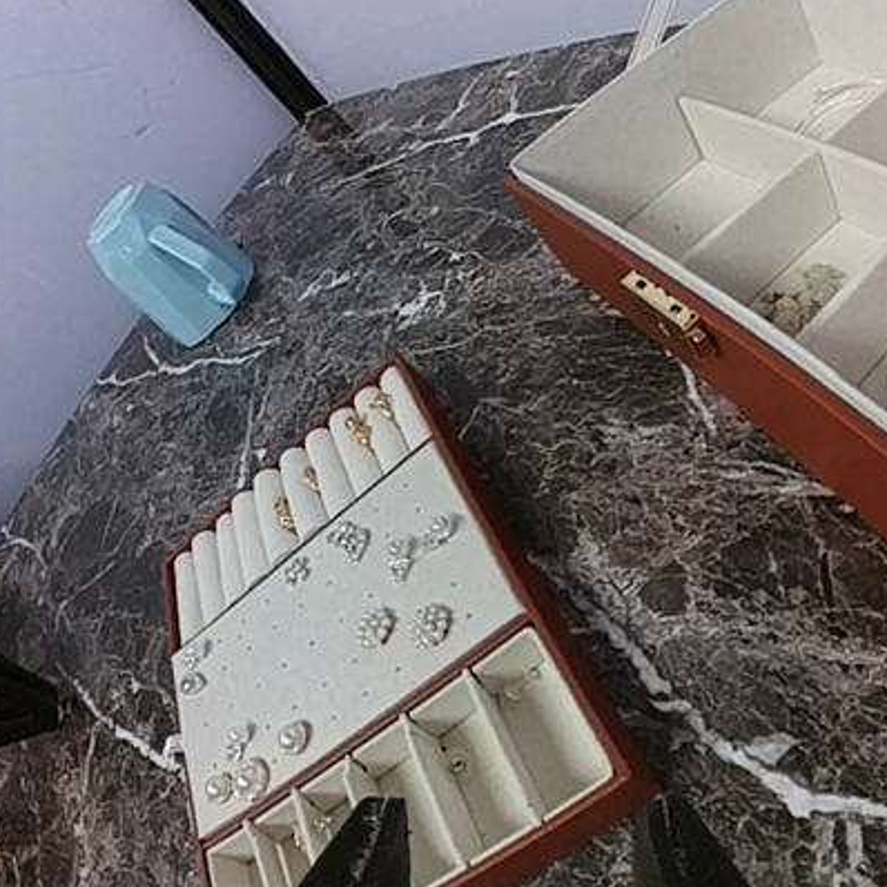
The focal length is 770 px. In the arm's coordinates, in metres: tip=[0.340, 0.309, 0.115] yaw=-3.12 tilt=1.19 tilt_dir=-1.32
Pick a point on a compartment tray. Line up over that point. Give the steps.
Compartment tray: pixel (317, 676)
Spot straight below the gripper: (731, 883)
Error right in the image ≈ -0.127 m
Error up in the image ≈ 0.076 m
Image right, in the arm's axes = (cos(yaw), sin(yaw)) = (cos(-3.12), sin(-3.12)) = (-1.000, -0.022)
Image up, in the arm's axes = (-sin(yaw), cos(yaw)) = (0.022, -1.000)
Move = error right × image right + error up × image up = -0.127 × (-1.000, -0.022) + 0.076 × (0.022, -1.000) = (0.129, -0.073) m
Goal = tip + move = (0.340, 0.309) + (0.129, -0.073) = (0.469, 0.236) m
Distance to move = √(0.129² + (-0.073)²) = 0.148 m
Lined up to begin with (within 0.02 m)? 0.148 ≥ 0.02, so no
